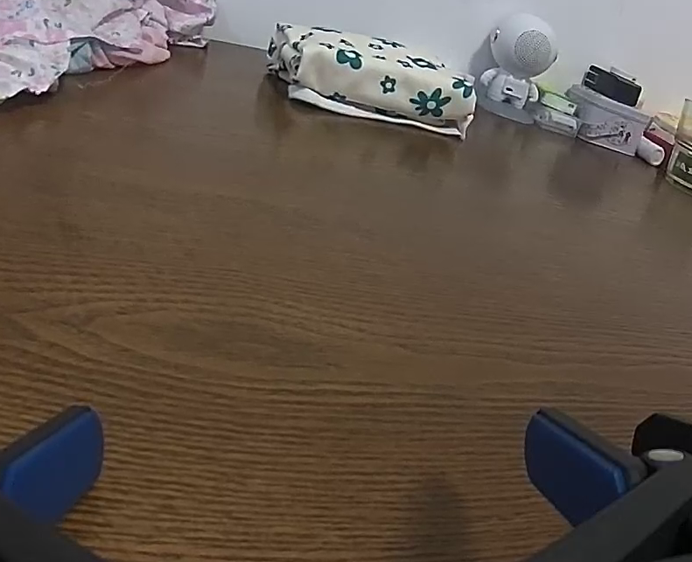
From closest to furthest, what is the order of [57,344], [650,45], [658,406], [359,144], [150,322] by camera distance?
1. [57,344]
2. [150,322]
3. [658,406]
4. [359,144]
5. [650,45]

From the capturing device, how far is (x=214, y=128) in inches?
16.19

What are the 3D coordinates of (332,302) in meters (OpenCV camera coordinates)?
(-0.006, 0.009, 0.261)

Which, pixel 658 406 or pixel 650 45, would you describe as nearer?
pixel 658 406

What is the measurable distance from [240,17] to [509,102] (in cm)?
34.5

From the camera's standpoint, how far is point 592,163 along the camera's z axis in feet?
2.211

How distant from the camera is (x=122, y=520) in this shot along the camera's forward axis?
5.63 inches

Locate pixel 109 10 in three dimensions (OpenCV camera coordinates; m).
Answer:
(-0.201, -0.232, 0.497)

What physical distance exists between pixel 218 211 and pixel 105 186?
56 mm

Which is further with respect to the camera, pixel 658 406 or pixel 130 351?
pixel 658 406

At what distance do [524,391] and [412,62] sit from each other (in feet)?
1.283

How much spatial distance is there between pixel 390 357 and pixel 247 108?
30.0 centimetres

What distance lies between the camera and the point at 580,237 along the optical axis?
1.428 feet

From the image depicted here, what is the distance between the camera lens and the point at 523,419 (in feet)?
0.747

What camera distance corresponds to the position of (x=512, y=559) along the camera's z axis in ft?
0.548

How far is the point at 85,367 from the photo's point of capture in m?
0.185

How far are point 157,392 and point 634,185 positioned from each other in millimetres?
604

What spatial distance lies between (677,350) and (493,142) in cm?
34.1

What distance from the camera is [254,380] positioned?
0.206 m

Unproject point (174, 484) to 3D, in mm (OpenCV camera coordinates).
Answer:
(-44, 53, 159)

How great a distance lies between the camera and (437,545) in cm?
16.5

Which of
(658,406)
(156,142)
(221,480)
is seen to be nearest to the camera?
(221,480)

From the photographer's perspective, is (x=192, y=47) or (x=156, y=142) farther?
(x=192, y=47)
